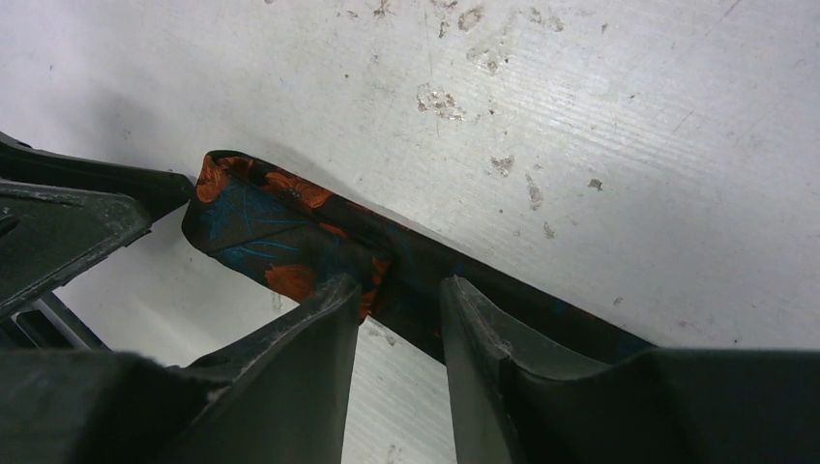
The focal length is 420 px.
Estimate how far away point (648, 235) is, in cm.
13.8
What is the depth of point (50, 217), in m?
0.136
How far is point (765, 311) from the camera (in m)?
0.126
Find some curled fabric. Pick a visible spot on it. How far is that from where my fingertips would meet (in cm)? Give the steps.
Where the fingertips would meet: pixel (398, 283), depth ≈ 14.9 cm
Curled fabric: pixel (269, 222), depth ≈ 17.8 cm
Ahead = object depth - fingertip depth = 17.8 - 14.9 = 2.9 cm
Right of the fingertips ≈ -5.5 cm
Down from the fingertips ≈ -2.2 cm
Straight-line distance = √(ahead² + right² + down²) = √(2.9² + (-5.5)² + (-2.2)²) = 6.6 cm
